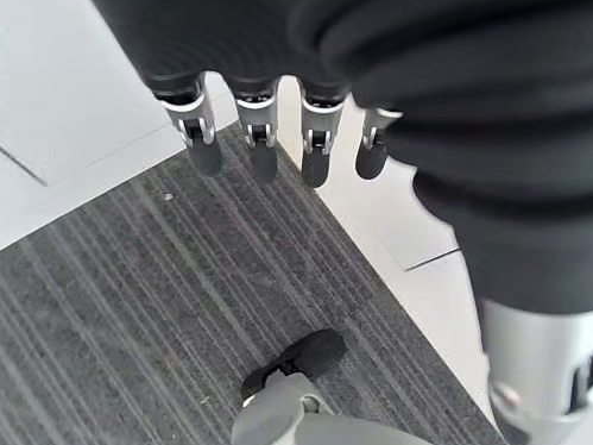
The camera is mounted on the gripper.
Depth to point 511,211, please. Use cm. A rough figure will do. Its depth is about 6 cm.
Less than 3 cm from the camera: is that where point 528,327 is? No
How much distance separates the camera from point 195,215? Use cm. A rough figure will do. I'd estimate 67 cm.
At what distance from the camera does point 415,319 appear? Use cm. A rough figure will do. It's about 64 cm away.
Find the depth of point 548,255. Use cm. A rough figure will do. Approximately 6 cm.
